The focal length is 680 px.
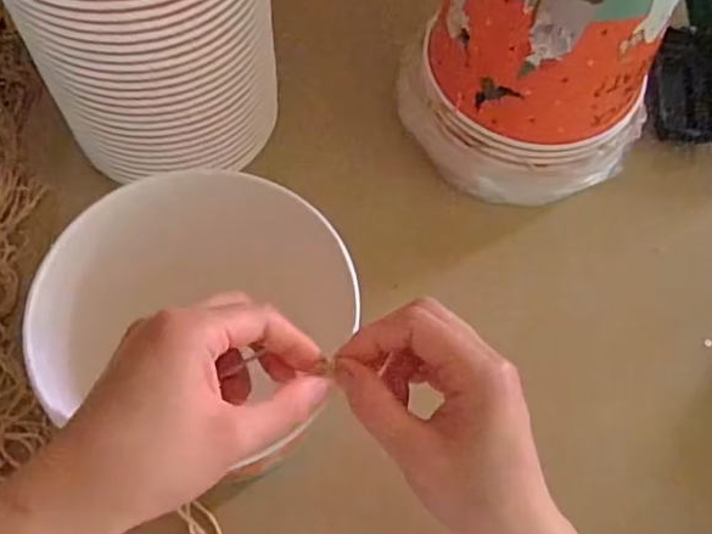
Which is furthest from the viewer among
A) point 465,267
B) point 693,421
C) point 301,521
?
point 465,267

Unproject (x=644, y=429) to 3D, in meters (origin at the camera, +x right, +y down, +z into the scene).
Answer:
(0.205, 0.116, 0.485)

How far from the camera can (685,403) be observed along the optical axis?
48.1cm

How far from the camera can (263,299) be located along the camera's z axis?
19.33 inches

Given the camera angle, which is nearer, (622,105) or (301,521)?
(301,521)

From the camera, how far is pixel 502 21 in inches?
16.62

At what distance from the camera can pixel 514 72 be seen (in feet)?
1.445

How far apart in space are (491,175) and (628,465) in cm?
22.9

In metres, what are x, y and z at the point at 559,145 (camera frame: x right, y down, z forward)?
(0.142, -0.085, 0.480)

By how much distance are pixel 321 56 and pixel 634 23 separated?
0.863 ft

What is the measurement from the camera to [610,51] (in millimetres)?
419

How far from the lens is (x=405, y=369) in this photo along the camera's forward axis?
32.5 centimetres

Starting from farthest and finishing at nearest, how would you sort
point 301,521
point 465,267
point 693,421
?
point 465,267 → point 693,421 → point 301,521

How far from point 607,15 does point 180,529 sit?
39.4 centimetres

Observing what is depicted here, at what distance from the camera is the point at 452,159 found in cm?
52.5

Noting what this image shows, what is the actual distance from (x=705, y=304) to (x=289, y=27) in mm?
395

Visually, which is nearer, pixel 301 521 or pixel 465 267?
pixel 301 521

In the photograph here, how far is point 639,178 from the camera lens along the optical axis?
0.548 m

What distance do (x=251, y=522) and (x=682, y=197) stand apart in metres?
0.402

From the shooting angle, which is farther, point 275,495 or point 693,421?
point 693,421

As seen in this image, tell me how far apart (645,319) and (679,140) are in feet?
0.525

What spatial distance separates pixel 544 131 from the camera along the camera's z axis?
0.469 metres

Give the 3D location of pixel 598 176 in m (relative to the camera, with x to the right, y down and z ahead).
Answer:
(0.187, -0.069, 0.531)
